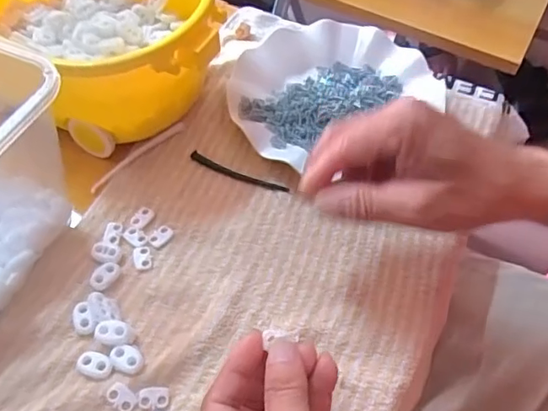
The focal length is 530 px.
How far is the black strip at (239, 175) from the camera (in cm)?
43.0
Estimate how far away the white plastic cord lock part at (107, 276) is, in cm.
37.4
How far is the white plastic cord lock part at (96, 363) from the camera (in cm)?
33.9
